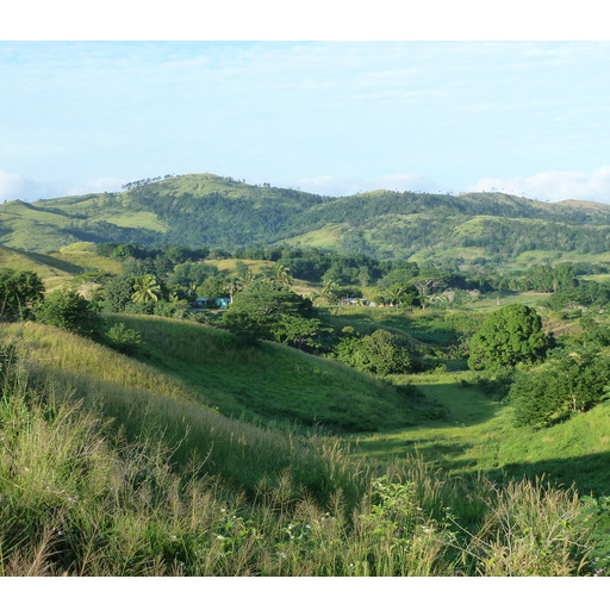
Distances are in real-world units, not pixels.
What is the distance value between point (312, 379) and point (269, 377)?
271 cm

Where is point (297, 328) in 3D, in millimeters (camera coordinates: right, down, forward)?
(-711, 2168, 57208)

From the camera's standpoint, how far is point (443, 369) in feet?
180

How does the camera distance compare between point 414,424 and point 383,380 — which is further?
point 383,380

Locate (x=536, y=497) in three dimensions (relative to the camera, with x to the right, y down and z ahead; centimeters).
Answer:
(194, 161, 511)

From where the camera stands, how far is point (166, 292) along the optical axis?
251 ft

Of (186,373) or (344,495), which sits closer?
(344,495)

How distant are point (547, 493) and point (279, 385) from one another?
31453 millimetres

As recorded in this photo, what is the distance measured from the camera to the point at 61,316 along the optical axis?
29.8 m

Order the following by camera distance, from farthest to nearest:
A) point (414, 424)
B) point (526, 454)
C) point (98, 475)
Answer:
point (414, 424), point (526, 454), point (98, 475)

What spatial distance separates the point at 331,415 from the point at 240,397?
467cm

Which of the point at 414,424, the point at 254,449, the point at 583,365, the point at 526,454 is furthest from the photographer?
the point at 414,424

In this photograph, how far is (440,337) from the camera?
7455 cm

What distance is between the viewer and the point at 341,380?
128 ft

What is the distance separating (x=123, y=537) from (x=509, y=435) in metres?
21.9

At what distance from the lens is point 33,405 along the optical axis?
5.55 m

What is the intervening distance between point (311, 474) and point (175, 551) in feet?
10.1

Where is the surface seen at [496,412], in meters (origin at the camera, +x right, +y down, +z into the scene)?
(10.81, 6.10, 34.53)

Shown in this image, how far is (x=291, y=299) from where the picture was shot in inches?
2537

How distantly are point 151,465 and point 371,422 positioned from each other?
2612 cm

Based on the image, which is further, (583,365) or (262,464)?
(583,365)

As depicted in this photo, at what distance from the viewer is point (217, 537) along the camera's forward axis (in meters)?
3.62

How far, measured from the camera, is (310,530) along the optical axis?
165 inches
